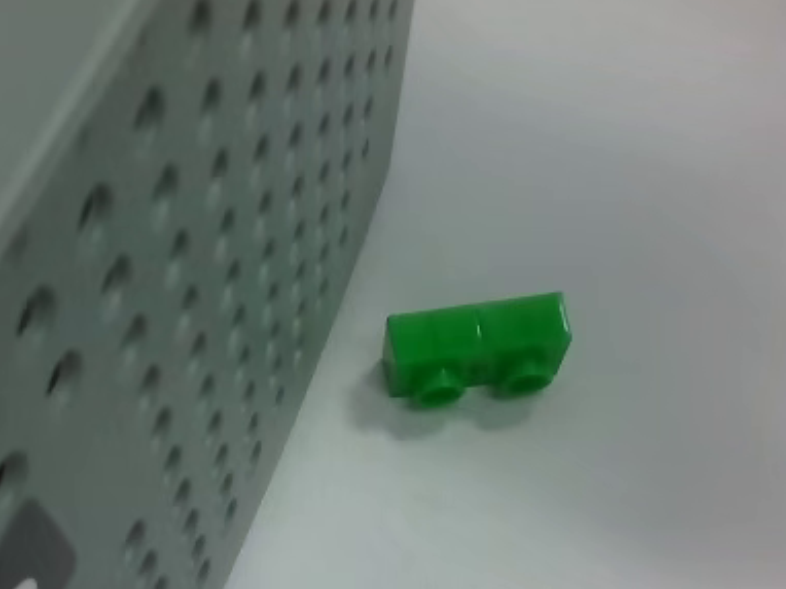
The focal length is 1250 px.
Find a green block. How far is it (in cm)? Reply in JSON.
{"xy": [509, 344], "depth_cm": 22.1}
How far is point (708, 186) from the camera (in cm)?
24.9
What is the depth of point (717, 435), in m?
0.227
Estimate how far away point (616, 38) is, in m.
0.266
